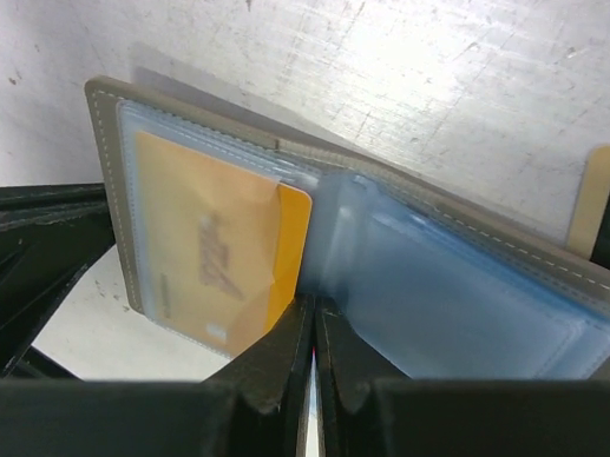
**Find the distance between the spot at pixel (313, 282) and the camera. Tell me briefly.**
13.6 cm.

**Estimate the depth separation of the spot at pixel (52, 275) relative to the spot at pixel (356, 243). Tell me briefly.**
Something like 4.1 cm.

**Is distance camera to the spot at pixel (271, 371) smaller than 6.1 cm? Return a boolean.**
False

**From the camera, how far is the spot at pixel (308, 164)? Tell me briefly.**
Around 11.8 cm.

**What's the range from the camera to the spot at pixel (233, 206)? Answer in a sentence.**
I'd say 13.1 cm.

